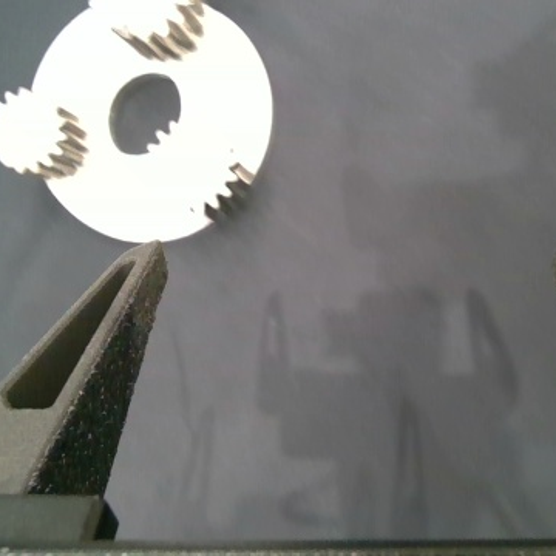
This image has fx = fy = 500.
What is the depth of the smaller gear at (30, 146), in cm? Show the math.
Actual size ≈ 3.8 cm
Endpoints: (18, 172), (52, 105)
Apparent size = sqrt((52 - 18)^2 + (172 - 105)^2) = 75 px
Depth = focal length * actual size / apparent size = 500 * 3.8 / 75 = 25.3 cm
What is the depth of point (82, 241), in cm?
29.1
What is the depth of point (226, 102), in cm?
27.1
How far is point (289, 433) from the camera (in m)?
0.269
